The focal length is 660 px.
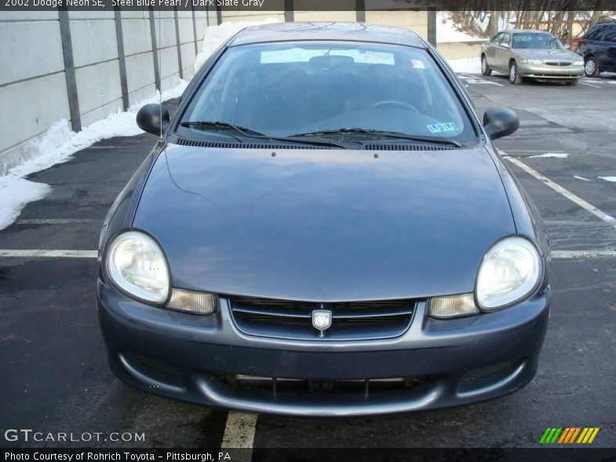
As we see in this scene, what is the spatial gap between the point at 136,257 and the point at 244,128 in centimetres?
120

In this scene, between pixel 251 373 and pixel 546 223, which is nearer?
pixel 251 373

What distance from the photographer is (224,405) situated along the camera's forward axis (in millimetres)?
2298

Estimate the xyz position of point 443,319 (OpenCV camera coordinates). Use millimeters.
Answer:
(472, 308, 2289)

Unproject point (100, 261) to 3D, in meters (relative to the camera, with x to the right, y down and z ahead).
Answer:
(-0.81, 0.12, 2.57)

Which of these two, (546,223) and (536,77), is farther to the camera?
(536,77)

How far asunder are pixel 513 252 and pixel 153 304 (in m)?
1.34

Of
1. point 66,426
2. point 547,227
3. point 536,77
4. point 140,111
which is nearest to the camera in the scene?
point 66,426

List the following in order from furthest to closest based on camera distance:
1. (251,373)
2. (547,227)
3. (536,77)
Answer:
(536,77), (547,227), (251,373)

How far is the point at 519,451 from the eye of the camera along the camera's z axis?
2531 mm

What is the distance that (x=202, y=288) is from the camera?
2.29 meters

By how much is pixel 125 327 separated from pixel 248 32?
107 inches

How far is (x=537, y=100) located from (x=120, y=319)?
14144 millimetres

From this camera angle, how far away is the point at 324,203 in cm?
265

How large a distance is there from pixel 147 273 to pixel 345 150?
1.22 metres

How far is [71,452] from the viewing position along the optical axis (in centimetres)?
250

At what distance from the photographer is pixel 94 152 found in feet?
27.8

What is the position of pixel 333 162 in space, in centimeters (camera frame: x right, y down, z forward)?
(12, -31, 303)

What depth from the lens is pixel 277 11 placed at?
86.1 ft

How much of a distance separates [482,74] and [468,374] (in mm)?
21561

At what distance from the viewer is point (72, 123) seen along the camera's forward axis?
30.5ft

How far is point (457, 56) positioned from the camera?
28411 millimetres

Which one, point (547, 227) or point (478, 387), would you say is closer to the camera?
point (478, 387)
